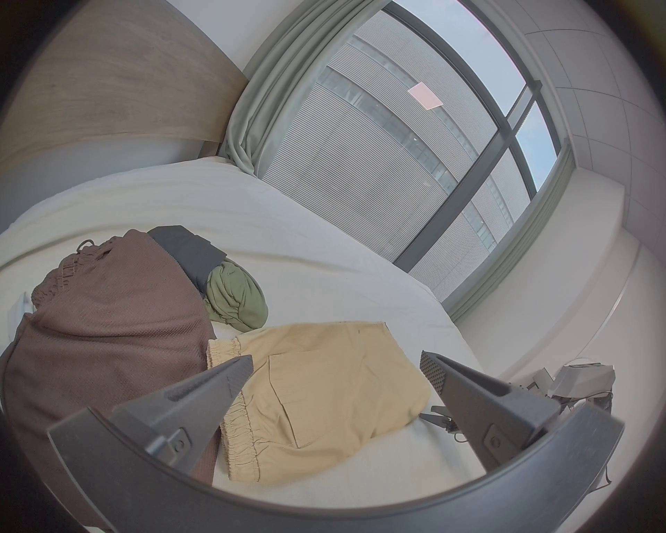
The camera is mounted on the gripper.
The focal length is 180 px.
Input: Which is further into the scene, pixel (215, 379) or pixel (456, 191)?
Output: Pixel (456, 191)
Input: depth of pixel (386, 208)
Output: 130.5 cm
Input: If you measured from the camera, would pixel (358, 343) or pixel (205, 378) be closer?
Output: Pixel (205, 378)
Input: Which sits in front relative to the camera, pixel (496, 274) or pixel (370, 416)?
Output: Pixel (370, 416)
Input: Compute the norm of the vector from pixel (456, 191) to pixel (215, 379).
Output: 173.8 cm
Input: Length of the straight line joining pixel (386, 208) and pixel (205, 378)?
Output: 141.9 cm
